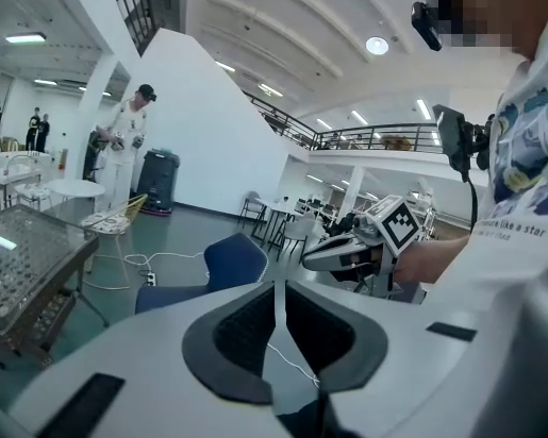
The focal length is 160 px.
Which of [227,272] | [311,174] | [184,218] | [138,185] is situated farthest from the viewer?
[311,174]

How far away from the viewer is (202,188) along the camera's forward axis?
3.21 metres

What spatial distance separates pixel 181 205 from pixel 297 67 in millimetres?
6139

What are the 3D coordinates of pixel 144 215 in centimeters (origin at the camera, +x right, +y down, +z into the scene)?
(-212.1, -1.8, 222.6)

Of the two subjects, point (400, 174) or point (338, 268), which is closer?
point (338, 268)

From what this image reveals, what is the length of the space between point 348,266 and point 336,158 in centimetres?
499.2

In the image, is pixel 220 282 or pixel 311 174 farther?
pixel 311 174

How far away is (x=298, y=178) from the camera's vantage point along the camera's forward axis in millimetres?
6040

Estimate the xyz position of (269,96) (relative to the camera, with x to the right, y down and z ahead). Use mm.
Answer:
(-215, -5603, 6111)

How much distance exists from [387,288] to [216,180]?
3.51 metres

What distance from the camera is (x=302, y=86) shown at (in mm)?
5324

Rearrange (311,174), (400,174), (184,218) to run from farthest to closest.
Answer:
(311,174) > (400,174) > (184,218)

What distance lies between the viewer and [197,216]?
3078mm

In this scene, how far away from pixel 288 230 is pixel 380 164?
9.679 ft

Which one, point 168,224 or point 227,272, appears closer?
point 227,272

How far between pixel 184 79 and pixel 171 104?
0.61 metres

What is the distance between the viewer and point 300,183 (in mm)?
6179

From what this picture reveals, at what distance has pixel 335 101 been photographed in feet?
15.92

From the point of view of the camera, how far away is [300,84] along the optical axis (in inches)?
203.79

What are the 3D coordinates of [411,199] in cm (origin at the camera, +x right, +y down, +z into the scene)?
(426.3, -52.2, 404.7)

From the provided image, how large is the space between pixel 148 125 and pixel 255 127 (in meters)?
2.26

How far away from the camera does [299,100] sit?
6.25 m

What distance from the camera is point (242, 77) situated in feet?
17.51
